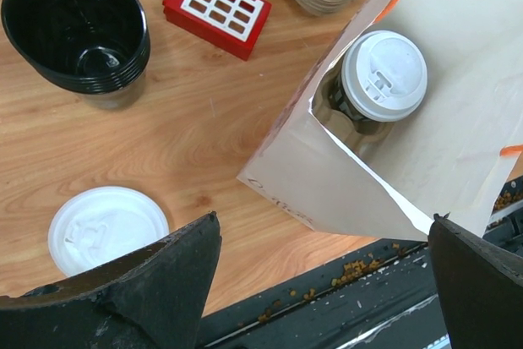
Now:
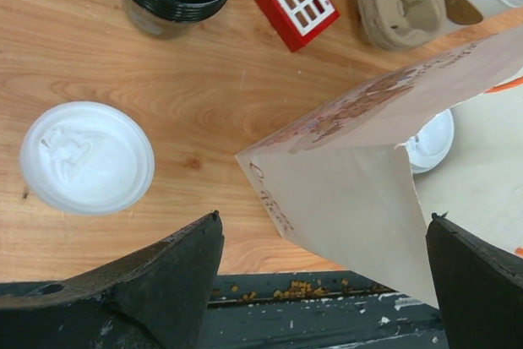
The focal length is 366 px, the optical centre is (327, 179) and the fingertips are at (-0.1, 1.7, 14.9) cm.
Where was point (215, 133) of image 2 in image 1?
[210, 165]
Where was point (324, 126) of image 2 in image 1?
[284, 117]
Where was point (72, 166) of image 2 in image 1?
[98, 250]
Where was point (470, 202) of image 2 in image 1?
[458, 119]
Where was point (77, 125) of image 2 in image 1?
[89, 214]
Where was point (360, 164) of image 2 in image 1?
[304, 142]
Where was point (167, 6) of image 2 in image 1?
[108, 79]
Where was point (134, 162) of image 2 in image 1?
[150, 223]
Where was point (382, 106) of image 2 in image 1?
[315, 74]
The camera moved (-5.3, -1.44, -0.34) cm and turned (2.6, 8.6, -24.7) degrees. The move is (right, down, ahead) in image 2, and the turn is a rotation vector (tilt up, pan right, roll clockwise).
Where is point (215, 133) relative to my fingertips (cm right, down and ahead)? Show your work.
Match in image 1: (210, 165)
Lens distortion: small
Corrected for the turn = (210, 165) rotated by (-2.6, -8.6, 24.7) degrees = (163, 118)
Shift in x = 163 − 215 = -52 px
Pixels from centre = 163 − 327 = -164 px
Depth = (focal length × move right − pixels from centre × move ahead) ÷ shift = (366 × (-5.3) − (-164) × (-0.34)) ÷ (-52) = (-1939.8 − 55.76) ÷ (-52) = -1995.56 ÷ (-52) = 38.4 cm
Right of the camera ≈ -11.8 cm
Down from the camera ≈ -5.0 cm
Offset = (right, down, depth) − fingertips = (-11.8, -5.0, 38.4) − (-0.1, 1.7, 14.9) = (-11.7, -6.7, 23.5) cm
If I closed now, would that point be between the fingertips? no
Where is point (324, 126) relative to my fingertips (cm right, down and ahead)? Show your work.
Match in image 1: (284, 117)
Lens distortion: small
Corrected for the turn = (284, 117) rotated by (-2.6, -8.6, 24.7) degrees = (256, 108)
Shift in x = 256 − 324 = -68 px
Pixels from centre = 256 − 327 = -71 px
Depth = (focal length × move right − pixels from centre × move ahead) ÷ shift = (366 × (-5.3) − (-71) × (-0.34)) ÷ (-68) = (-1939.8 − 24.14) ÷ (-68) = -1963.94 ÷ (-68) = 28.9 cm
Right of the camera = (x − centre x) × depth ÷ focal length = (324 − 327) × 28.9 ÷ 366 = -0.2 cm
Down from the camera = (y − centre y) × depth ÷ focal length = (126 − 179) × 28.9 ÷ 366 = -4.2 cm
Offset = (right, down, depth) − fingertips = (-0.2, -4.2, 28.9) − (-0.1, 1.7, 14.9) = (-0.1, -5.9, 14.0) cm
If I closed now, would that point be between the fingertips? no
